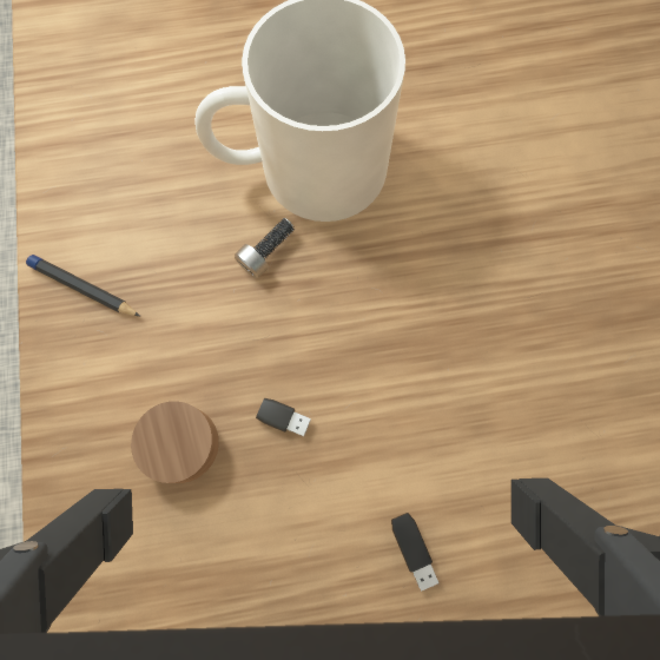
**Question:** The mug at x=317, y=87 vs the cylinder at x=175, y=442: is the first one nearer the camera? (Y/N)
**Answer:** N.

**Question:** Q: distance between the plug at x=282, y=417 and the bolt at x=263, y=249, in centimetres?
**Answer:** 11.5 cm.

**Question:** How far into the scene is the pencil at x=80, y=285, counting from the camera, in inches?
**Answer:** 15.6 in.

